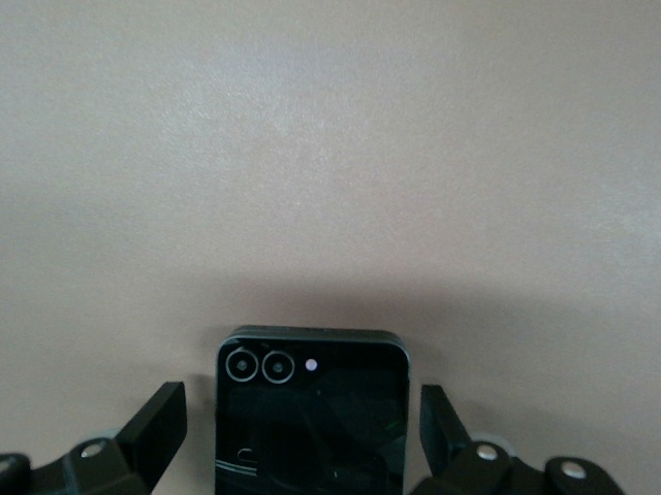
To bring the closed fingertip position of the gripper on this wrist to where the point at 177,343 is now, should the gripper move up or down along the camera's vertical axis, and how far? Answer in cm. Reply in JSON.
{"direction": "up", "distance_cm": 2.2}

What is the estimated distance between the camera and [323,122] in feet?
0.503

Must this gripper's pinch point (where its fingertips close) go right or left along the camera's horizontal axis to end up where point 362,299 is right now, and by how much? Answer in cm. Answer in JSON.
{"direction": "right", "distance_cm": 2.2}

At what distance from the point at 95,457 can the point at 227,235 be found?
3.26 inches

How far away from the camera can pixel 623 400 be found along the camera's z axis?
158 millimetres

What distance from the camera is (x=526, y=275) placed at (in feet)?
0.510

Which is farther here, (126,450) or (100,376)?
(100,376)

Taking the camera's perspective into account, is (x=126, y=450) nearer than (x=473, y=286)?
Yes

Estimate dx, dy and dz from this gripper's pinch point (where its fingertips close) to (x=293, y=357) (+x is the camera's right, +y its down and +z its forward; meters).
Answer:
(-0.003, -0.022, -0.026)

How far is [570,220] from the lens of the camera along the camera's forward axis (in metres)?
0.154

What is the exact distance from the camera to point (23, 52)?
0.506 ft

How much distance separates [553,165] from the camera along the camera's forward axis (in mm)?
153

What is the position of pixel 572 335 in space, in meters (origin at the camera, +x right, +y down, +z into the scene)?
(0.095, 0.034, 0.157)

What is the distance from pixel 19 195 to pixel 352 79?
13.9 centimetres

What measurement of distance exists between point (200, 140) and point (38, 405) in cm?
12.7

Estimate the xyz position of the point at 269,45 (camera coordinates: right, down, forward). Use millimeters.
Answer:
(-25, -78, 152)

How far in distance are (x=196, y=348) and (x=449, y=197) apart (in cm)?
11.6

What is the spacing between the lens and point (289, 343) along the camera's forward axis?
0.138 m

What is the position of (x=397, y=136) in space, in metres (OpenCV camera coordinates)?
(0.025, -0.043, 0.153)

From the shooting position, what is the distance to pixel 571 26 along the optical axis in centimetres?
15.0

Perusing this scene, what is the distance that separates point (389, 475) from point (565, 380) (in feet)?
0.262

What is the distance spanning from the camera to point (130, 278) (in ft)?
0.520

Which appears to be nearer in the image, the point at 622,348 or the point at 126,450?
the point at 126,450

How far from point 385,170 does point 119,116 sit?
10.6 centimetres

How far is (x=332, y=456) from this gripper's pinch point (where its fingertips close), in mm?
30
